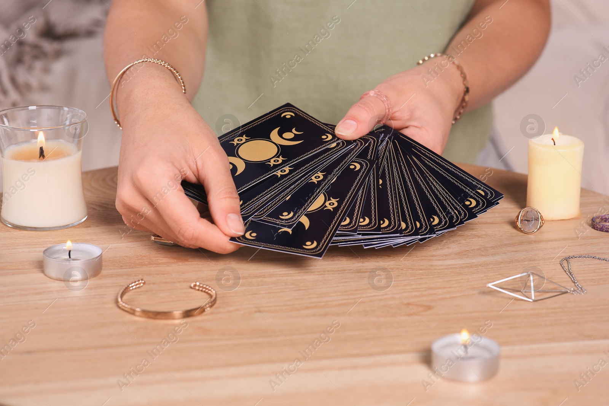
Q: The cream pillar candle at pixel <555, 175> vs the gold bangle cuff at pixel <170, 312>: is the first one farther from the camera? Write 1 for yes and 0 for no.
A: 1
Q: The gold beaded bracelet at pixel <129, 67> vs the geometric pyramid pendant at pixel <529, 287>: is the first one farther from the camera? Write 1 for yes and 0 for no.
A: 1
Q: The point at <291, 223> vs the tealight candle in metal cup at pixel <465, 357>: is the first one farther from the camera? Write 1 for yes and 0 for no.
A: 1
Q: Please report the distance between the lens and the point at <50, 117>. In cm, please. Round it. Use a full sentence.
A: In camera coordinates, the point at <50, 117> has a depth of 66 cm.
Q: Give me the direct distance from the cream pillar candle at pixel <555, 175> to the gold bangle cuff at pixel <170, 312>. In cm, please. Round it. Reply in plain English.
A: Straight-line distance, the cream pillar candle at pixel <555, 175> to the gold bangle cuff at pixel <170, 312>: 33 cm.
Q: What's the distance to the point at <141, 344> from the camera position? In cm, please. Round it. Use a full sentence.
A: The depth of the point at <141, 344> is 48 cm.
